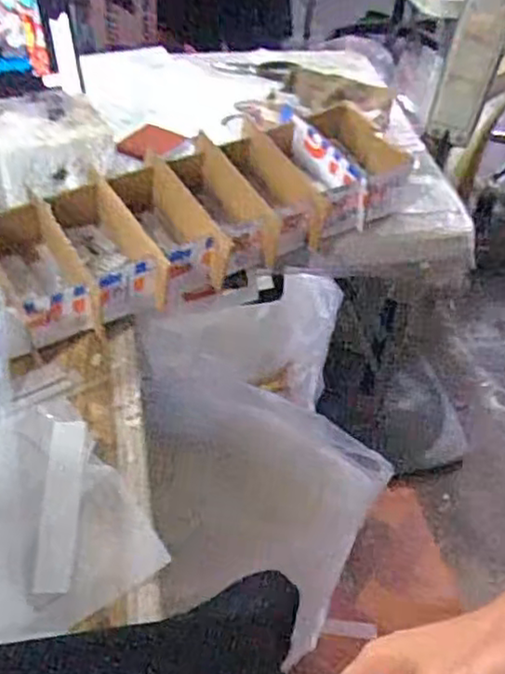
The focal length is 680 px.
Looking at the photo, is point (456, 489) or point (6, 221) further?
point (456, 489)

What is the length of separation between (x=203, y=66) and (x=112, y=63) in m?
0.17

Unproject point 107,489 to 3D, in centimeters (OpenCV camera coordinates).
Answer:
(-14.2, 15.0, 65.4)

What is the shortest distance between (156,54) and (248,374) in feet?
2.12

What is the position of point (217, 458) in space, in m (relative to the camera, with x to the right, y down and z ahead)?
(-0.062, 0.216, 1.187)

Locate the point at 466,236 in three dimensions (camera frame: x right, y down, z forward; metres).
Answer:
(0.304, -0.142, 0.991)

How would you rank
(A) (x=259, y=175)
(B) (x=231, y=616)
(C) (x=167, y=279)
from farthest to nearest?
1. (A) (x=259, y=175)
2. (C) (x=167, y=279)
3. (B) (x=231, y=616)

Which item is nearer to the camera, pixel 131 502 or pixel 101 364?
pixel 131 502

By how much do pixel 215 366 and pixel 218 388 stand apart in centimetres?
22.0

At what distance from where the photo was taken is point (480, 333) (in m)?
2.07

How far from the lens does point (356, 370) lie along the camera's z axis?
165.6 centimetres

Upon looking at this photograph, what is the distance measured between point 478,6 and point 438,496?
1031mm

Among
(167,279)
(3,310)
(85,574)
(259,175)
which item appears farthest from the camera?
(259,175)

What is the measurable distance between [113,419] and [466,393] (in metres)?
1.35

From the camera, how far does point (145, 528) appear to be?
62.6 centimetres

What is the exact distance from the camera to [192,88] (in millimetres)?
1314

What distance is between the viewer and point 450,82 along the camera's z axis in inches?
48.49

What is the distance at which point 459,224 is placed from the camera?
1.02 m

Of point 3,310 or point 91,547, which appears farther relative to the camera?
point 3,310

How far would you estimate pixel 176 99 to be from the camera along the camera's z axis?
4.174 feet

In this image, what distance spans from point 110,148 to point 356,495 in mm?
595

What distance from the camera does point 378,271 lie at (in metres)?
1.01

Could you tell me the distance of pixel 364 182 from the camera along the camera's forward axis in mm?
926
